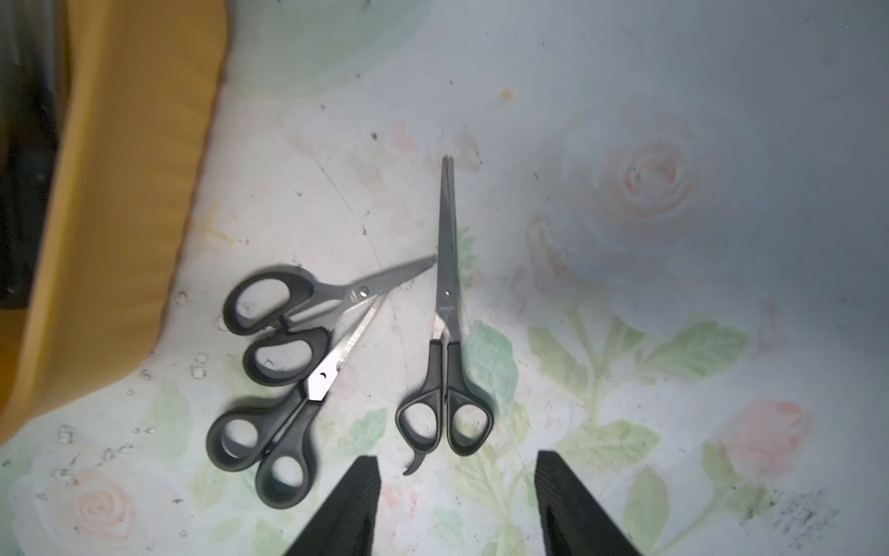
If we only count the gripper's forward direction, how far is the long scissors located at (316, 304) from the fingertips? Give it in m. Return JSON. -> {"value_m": 0.095}
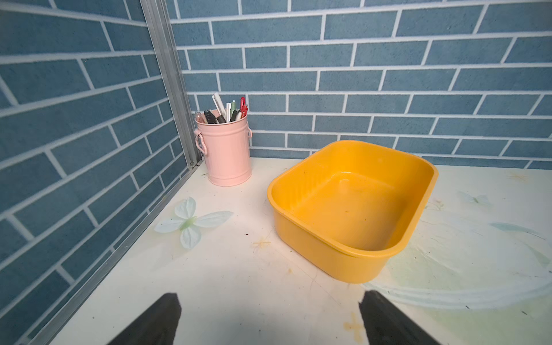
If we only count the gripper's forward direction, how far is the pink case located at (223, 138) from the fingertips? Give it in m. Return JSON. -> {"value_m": 0.274}
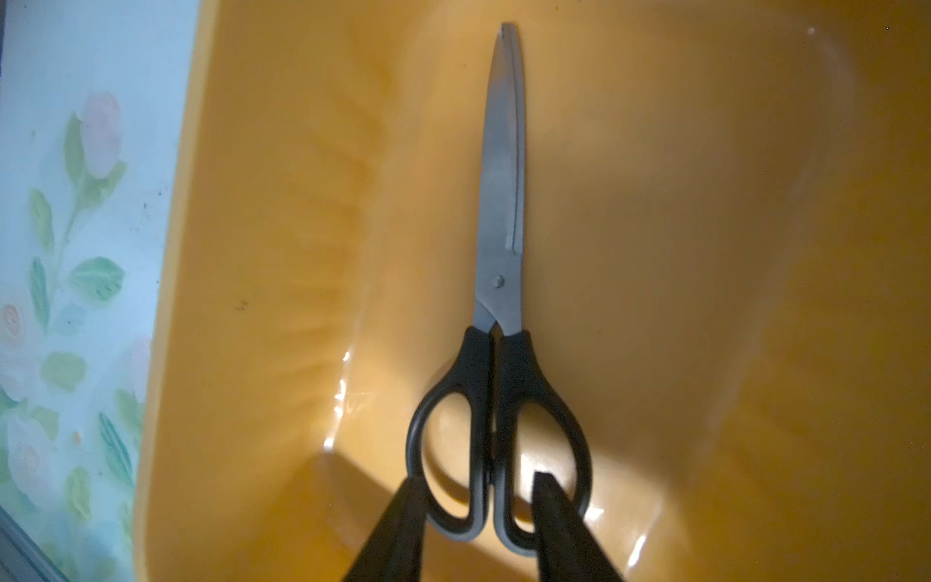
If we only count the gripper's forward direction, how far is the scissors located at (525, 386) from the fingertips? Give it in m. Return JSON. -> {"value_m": 0.026}
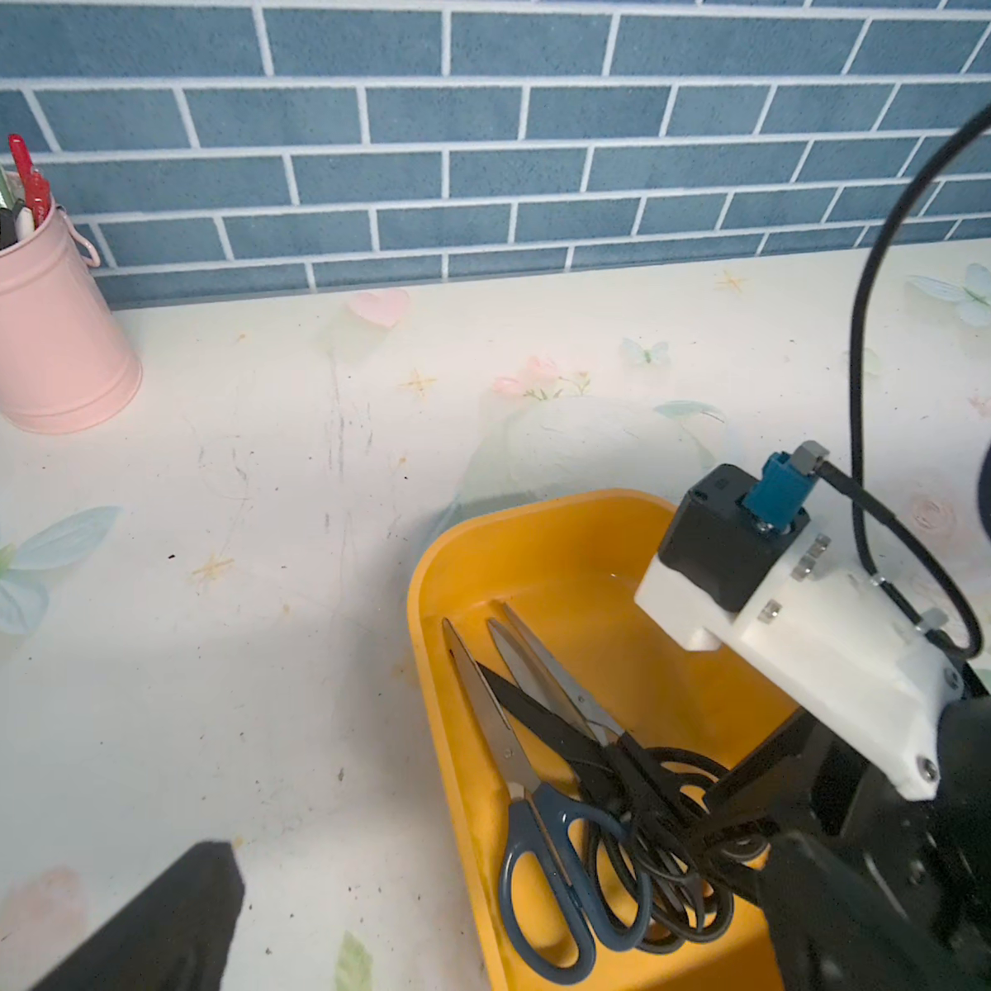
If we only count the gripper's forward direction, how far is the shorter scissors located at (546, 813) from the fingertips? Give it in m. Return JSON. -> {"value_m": 0.113}
